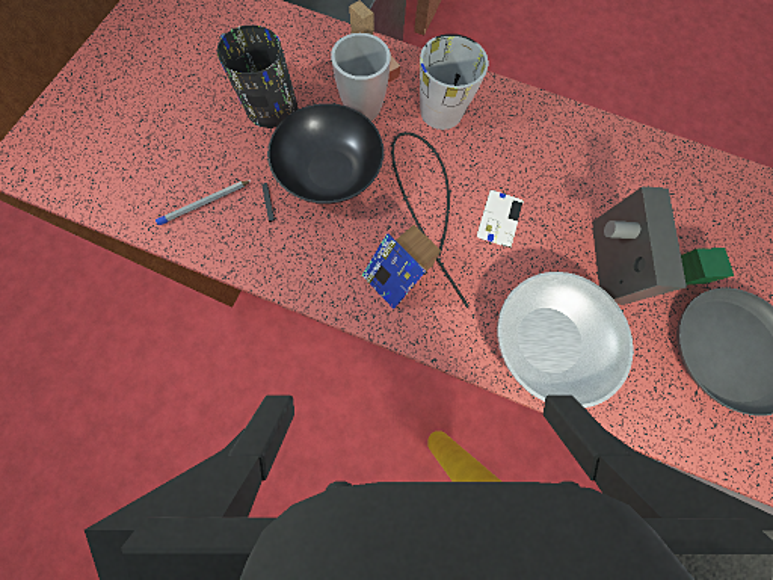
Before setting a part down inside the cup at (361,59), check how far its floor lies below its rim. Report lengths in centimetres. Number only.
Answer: 9.1
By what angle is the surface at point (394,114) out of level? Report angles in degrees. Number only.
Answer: 0
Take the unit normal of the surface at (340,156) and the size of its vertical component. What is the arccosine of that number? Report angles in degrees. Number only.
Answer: 2
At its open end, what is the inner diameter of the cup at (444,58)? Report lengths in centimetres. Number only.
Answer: 9.0
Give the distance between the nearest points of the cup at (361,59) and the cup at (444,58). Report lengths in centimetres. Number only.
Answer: 4.2
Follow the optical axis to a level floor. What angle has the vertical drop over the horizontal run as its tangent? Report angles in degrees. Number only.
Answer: 75
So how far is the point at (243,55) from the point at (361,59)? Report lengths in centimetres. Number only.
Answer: 17.7
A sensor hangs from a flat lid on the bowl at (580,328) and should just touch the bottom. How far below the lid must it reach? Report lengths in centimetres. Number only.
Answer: 3.9
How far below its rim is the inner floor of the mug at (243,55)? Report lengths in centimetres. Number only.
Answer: 9.6
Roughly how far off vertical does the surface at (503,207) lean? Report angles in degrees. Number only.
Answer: 90
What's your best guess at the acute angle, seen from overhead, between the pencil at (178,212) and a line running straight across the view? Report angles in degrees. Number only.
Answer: 30
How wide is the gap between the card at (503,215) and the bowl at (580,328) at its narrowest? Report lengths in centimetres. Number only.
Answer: 6.8
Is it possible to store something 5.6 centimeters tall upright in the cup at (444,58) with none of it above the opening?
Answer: yes
